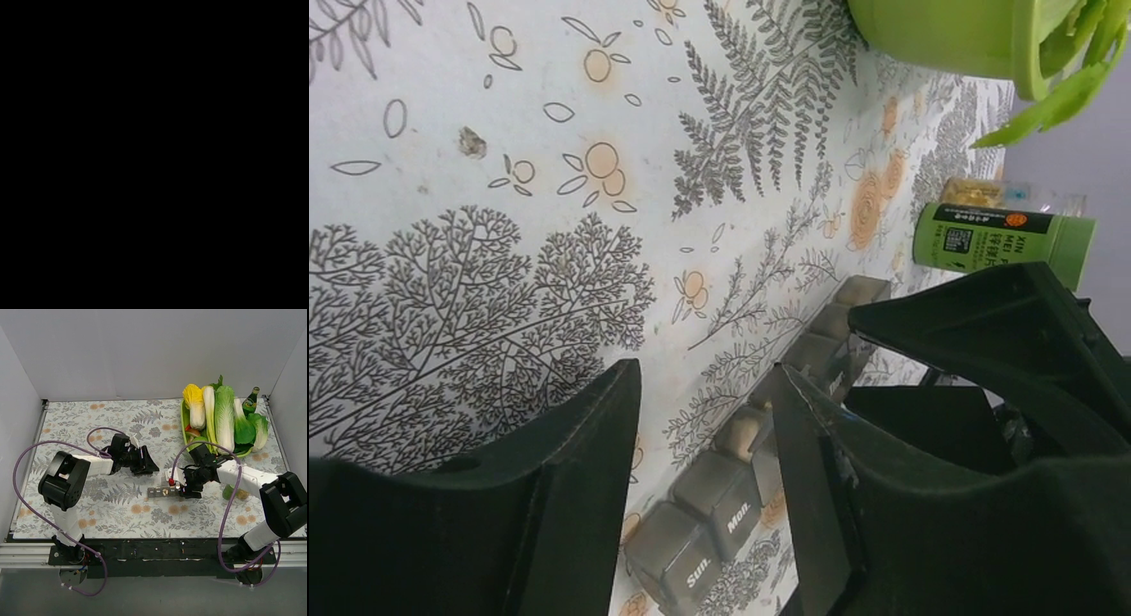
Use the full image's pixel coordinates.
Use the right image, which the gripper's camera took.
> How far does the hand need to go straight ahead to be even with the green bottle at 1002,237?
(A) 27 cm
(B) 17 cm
B
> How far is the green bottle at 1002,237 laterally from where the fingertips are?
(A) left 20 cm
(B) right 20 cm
B
